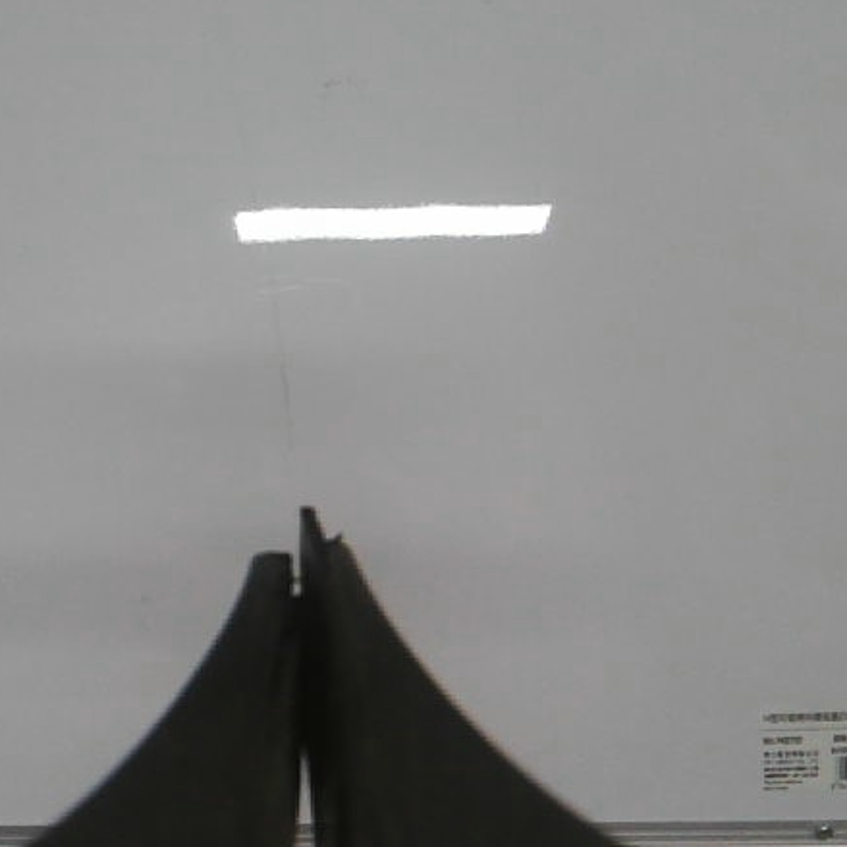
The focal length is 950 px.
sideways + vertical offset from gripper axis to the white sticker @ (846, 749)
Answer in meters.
right: 0.176, down: 0.155

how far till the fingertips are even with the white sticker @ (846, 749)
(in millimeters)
150

